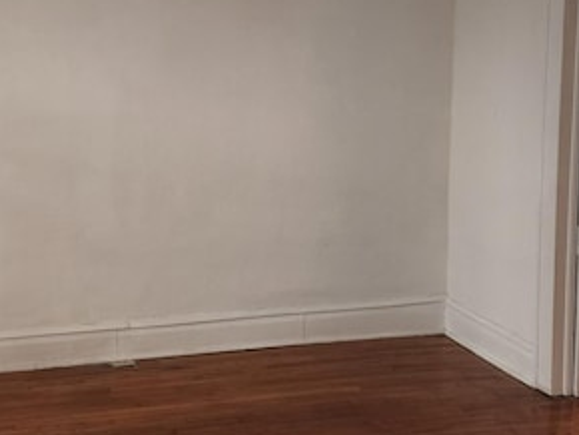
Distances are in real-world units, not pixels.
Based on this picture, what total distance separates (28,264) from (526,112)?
8.25ft

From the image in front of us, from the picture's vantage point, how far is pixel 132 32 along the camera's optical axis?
4.21 meters

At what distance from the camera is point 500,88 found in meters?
4.35

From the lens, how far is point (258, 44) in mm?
4428

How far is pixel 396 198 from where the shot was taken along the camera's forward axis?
480 cm

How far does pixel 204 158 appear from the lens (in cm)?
443

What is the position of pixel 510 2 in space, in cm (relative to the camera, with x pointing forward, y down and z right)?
(423, -105, 107)

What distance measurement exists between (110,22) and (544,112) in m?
2.10

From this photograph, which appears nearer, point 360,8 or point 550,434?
point 550,434

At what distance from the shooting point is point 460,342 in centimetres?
483

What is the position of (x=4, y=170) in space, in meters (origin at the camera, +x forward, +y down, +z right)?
(4.12, -0.23, -1.38)

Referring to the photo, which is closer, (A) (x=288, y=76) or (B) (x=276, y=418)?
(B) (x=276, y=418)

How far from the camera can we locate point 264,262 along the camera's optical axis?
4.62m

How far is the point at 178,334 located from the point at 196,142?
1005 millimetres

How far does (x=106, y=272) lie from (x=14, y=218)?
534mm

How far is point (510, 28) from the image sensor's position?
424 centimetres

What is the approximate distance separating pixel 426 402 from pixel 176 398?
3.71ft

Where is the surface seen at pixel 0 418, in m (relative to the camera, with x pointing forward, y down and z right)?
(3.70, 0.86, -1.25)

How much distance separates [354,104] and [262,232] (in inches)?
33.2

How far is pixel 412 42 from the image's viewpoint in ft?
15.4
